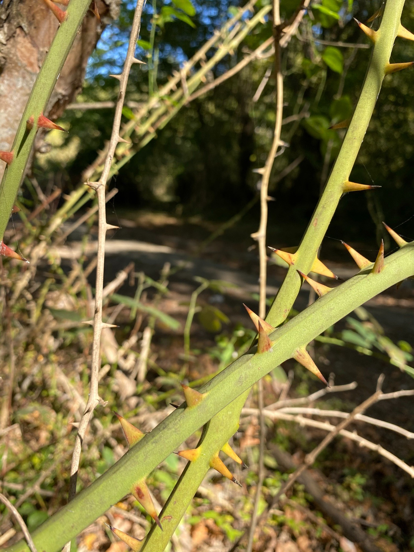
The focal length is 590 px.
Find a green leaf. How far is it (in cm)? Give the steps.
Position in the image: (147, 309)
Opposite edges: (112, 294), (180, 325)
Size in pixels = √((180 - 112)² + (325 - 294)²) = 75 px
True size ≈ 9.0 cm
Depth = focal length × true size / size in pixels = 590 × 9.0 / 75 = 70.8 cm
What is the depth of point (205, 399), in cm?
26.4
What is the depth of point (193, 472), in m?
0.283
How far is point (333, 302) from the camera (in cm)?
26.9
